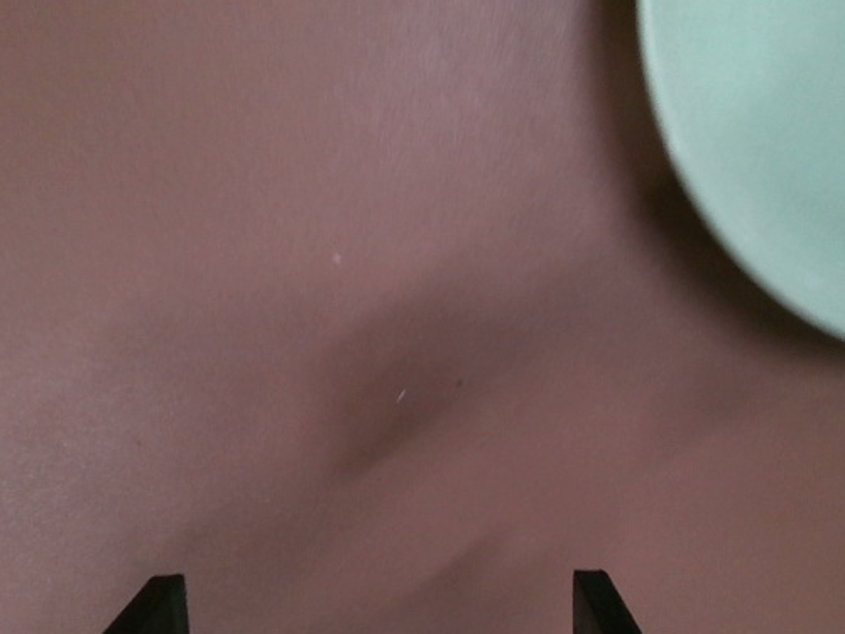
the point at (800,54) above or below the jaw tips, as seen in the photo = above
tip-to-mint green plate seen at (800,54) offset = 11.8 centimeters right / 13.9 centimeters up / 3.4 centimeters forward
